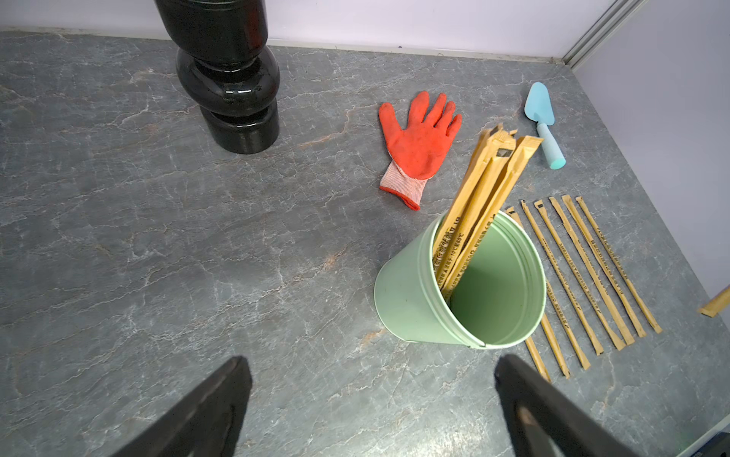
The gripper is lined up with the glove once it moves eight centimetres to the right and one centimetre up.
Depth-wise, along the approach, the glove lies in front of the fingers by thirty-seven centimetres.
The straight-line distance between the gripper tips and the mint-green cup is fourteen centimetres.
